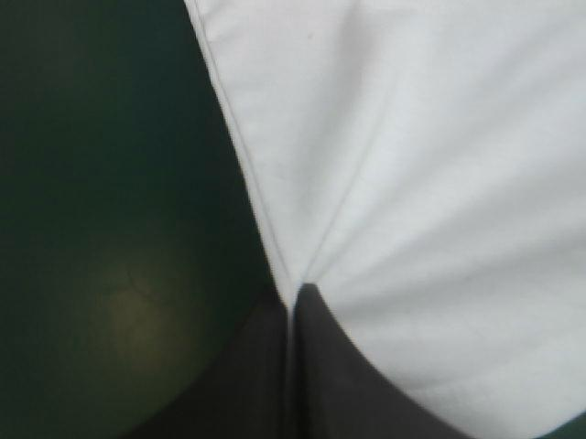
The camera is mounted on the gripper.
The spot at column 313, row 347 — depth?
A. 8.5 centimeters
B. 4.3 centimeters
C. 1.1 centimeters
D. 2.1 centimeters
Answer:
A.
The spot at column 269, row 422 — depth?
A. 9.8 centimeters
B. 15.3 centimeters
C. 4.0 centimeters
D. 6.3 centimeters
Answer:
D.
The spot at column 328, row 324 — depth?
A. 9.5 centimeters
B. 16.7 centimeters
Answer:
A.
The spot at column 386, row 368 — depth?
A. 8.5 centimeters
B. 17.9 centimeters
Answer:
B.
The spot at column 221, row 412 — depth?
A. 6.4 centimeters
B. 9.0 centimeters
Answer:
A.
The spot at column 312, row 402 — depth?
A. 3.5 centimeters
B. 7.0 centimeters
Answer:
B.
